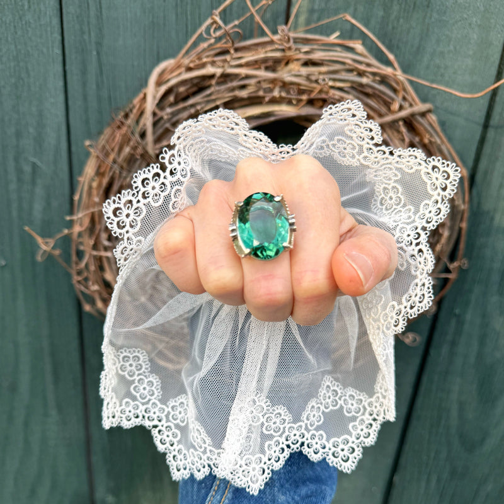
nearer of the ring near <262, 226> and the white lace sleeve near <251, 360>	The ring.
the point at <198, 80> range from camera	31.9cm.
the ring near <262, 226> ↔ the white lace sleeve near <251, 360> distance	8.2cm.
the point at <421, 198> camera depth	28.2cm.
